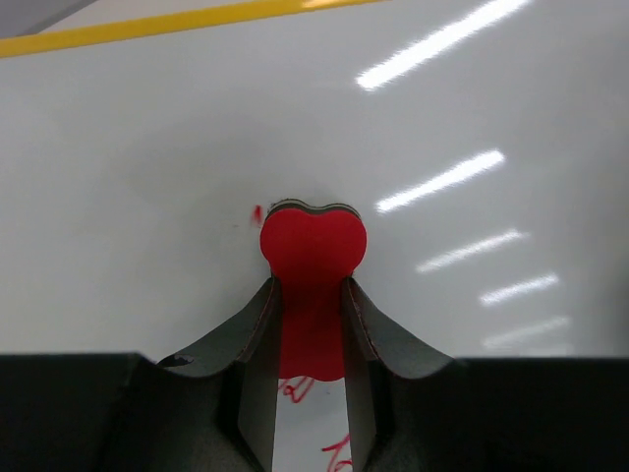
Question: camera to the red block distance pls
Tell me briefly.
Answer: I'd say 0.128 m.

Question: What's the depth to the spot at pixel (x=131, y=418)? Tell me briefly.
Answer: About 0.033 m from the camera.

